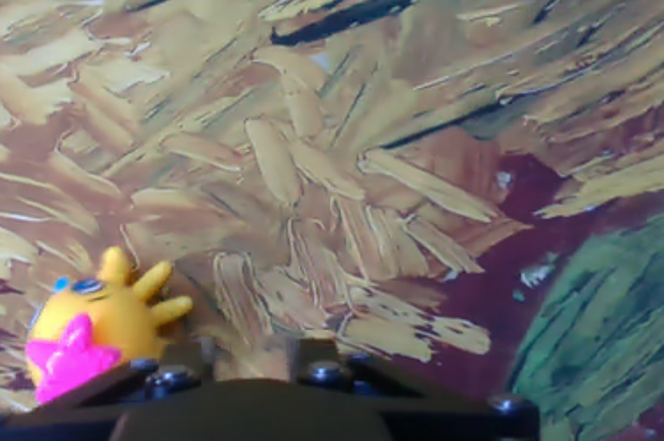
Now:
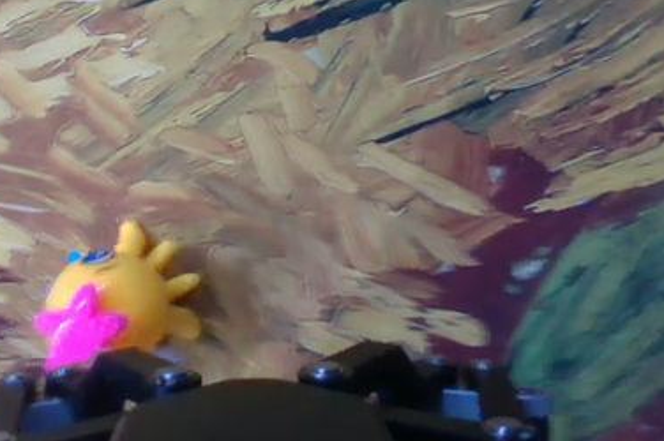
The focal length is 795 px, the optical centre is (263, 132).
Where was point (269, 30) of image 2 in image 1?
[276, 34]
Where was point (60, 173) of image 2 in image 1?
[62, 181]
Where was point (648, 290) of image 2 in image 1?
[656, 295]
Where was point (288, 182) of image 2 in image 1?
[295, 189]
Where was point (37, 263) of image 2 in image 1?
[38, 273]
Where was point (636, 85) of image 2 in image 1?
[647, 89]
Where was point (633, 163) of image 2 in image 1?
[642, 168]
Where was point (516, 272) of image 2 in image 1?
[525, 278]
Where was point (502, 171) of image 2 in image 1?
[511, 177]
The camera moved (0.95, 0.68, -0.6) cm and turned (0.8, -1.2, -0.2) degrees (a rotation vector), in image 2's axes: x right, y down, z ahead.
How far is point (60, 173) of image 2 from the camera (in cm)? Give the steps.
In image 1: (62, 181)
Lens distortion: small
Corrected for the turn = (62, 181) rotated by (-0.8, 1.2, 0.2) degrees = (79, 191)
Shift in x = 79 - 60 = 19 px
Pixels from centre = 79 - 263 = -184 px
Depth = (focal length * move right - pixels from centre * move ahead) / shift = (795 * 0.95 - (-184) * (-0.6)) / 19 = (755.25 - 110.4) / 19 = 644.85 / 19 = 33.9 cm
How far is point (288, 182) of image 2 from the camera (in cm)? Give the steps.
In image 1: (295, 189)
Lens distortion: small
Corrected for the turn = (295, 189) rotated by (-0.8, 1.2, 0.2) degrees = (312, 200)
Shift in x = 312 - 288 = 24 px
Pixels from centre = 312 - 263 = 49 px
Depth = (focal length * move right - pixels from centre * move ahead) / shift = (795 * 0.95 - 49 * (-0.6)) / 24 = (755.25 - (-29.4)) / 24 = 784.65 / 24 = 32.7 cm
